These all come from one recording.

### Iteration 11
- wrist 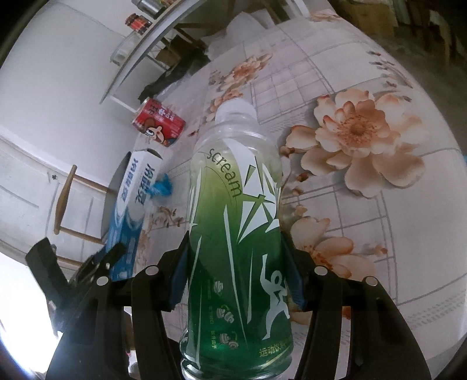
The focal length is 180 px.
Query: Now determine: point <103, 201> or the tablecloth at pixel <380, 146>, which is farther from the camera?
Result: Of the two, point <103, 201> and the tablecloth at pixel <380, 146>, the farther is point <103, 201>.
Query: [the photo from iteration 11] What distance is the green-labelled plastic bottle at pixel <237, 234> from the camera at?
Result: In camera coordinates, the green-labelled plastic bottle at pixel <237, 234> has a depth of 8 cm.
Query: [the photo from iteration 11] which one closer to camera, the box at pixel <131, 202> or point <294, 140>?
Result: Looking at the box at pixel <131, 202> and point <294, 140>, the camera sits closer to point <294, 140>.

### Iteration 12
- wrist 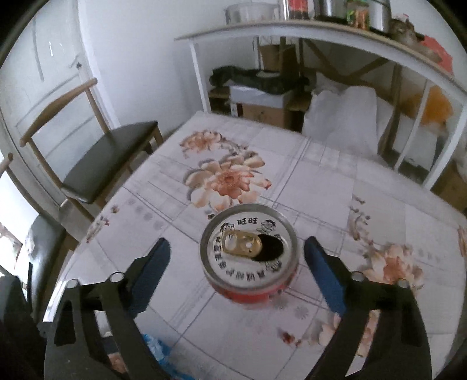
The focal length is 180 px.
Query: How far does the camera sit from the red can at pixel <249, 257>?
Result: From the viewpoint of this photo, the red can at pixel <249, 257> is 9 cm away.
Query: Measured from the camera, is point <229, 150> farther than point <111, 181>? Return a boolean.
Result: false

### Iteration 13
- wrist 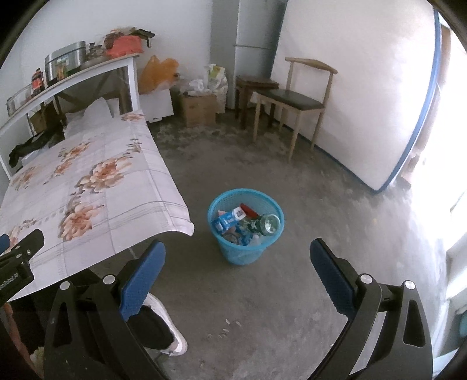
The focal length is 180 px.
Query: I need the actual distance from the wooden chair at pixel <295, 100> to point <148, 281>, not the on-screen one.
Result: The wooden chair at pixel <295, 100> and point <148, 281> sit about 119 cm from each other.
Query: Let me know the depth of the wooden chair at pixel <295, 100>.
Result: The wooden chair at pixel <295, 100> appears at a camera distance of 100 cm.
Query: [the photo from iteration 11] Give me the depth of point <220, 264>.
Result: The scene depth at point <220, 264> is 8 cm.
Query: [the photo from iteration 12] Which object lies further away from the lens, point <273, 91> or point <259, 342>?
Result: As for point <273, 91> and point <259, 342>, the farther away is point <273, 91>.
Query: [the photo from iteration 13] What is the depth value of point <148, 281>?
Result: Along the camera's viewing axis, point <148, 281> is 8 cm out.
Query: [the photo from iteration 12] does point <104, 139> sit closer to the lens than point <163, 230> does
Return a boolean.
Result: false
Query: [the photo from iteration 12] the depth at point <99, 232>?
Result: Point <99, 232> is at a depth of 21 cm.
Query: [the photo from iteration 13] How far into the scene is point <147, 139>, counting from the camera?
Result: The distance between the camera and point <147, 139> comes out to 43 cm.
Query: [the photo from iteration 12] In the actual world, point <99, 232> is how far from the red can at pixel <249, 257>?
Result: The vector from point <99, 232> to the red can at pixel <249, 257> has a length of 25 cm.
